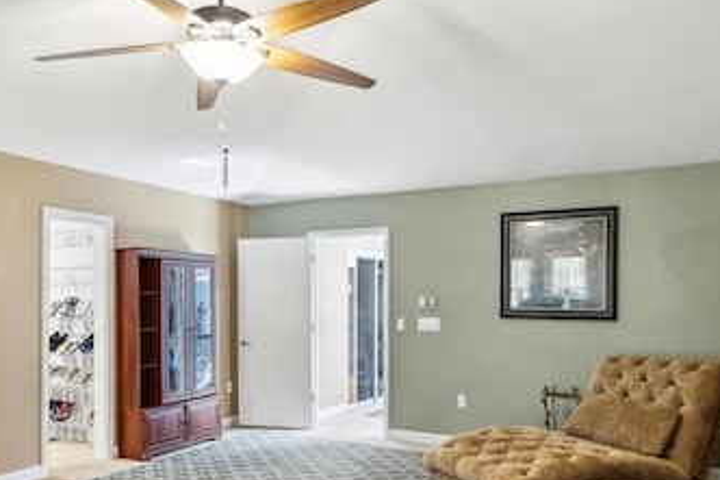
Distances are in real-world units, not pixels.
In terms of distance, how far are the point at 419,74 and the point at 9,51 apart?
2125 mm

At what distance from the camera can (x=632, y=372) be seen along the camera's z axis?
4.70m

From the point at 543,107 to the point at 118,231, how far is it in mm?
3590

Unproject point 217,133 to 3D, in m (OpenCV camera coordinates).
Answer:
(-1.01, -0.72, 4.48)

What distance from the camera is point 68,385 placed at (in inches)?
235

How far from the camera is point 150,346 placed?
5.47 m

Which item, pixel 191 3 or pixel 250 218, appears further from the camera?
pixel 250 218

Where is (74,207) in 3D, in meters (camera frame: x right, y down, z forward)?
(-2.35, -0.26, 5.08)

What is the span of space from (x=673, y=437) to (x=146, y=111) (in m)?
3.92

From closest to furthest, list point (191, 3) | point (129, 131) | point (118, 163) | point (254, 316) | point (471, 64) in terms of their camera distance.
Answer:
point (191, 3) → point (471, 64) → point (129, 131) → point (118, 163) → point (254, 316)

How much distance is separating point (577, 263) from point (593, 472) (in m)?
2.33

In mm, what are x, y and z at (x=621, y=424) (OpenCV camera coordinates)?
(1728, 1249, 4308)

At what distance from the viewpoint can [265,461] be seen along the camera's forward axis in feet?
17.0

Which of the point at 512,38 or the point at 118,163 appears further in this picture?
the point at 118,163

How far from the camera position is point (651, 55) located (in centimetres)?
353

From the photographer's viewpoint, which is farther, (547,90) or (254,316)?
(254,316)

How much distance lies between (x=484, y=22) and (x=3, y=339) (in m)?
3.83

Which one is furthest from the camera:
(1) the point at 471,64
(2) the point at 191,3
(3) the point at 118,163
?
(3) the point at 118,163

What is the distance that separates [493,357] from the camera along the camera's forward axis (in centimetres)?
580

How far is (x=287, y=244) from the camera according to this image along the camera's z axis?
22.0 feet

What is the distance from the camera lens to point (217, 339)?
6340 mm

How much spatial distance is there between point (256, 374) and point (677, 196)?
421cm

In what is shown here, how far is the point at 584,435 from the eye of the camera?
447cm
